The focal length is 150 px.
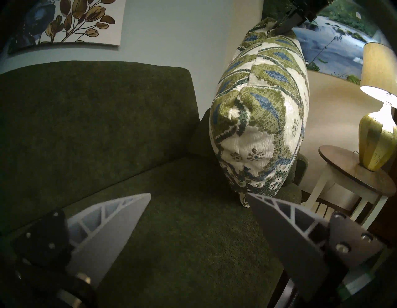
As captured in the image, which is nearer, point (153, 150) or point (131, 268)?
point (131, 268)

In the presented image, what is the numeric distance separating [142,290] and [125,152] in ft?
1.356

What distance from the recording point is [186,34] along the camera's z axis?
105.3cm

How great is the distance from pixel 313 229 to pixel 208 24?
1622 mm

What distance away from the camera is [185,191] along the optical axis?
20.21 inches

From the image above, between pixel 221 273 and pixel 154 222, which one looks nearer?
pixel 221 273

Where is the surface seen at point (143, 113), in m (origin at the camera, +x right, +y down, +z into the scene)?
(-0.211, -0.158, 0.566)

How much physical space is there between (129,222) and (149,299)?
0.859 ft

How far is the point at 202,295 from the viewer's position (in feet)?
0.806

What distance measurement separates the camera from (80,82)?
40.0 centimetres

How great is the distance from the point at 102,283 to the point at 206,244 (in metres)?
0.238

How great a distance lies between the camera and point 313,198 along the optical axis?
853mm

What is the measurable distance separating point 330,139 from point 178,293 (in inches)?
63.58

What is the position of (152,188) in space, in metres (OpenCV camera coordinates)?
(-0.158, 0.116, 0.512)

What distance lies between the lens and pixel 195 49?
46.78 inches

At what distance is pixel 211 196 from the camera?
0.504m

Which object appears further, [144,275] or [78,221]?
[144,275]

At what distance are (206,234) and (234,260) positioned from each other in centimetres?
8.8

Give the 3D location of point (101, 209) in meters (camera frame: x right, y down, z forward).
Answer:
(-0.054, 0.030, 0.077)

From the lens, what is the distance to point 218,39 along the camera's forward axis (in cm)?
135.6

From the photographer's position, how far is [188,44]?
109.9 cm

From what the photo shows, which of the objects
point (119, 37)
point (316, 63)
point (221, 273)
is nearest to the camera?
point (221, 273)

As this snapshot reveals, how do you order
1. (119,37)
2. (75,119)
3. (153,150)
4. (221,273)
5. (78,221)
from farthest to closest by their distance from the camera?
(119,37), (153,150), (75,119), (221,273), (78,221)
